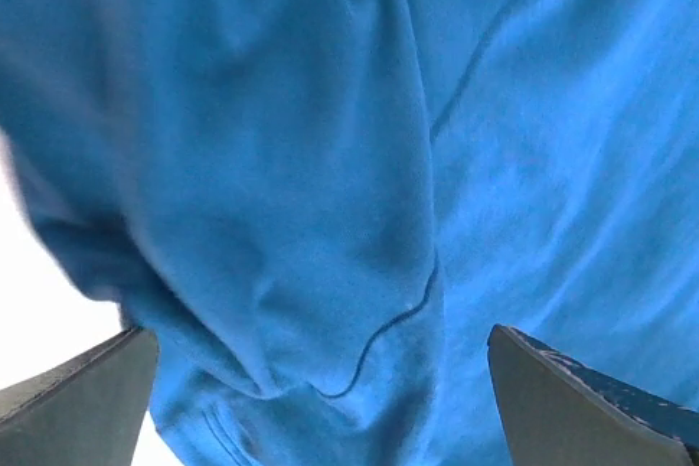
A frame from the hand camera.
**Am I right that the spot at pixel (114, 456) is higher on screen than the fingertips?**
no

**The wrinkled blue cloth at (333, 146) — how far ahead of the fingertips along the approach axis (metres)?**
0.04

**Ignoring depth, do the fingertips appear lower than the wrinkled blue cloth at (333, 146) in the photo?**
yes

